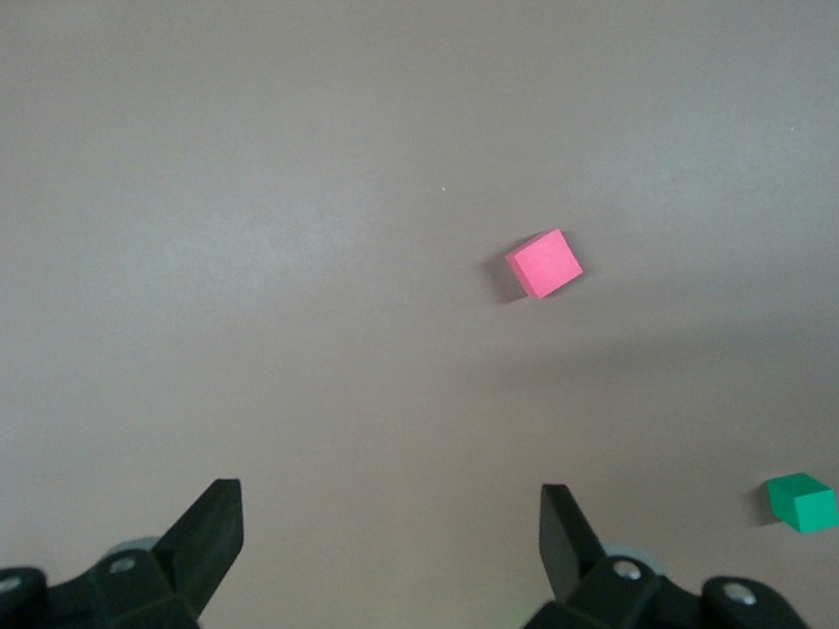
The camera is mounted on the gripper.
If the column index for the green cube at 802,501 were accidentally copied from the pink cube at 543,262, would it be too large or too small, with columns numbered left to right?
too small
If a flashlight at the pink cube at 543,262 were aimed straight at the green cube at 802,501, which way across the photo would its beam point, right or left?
right
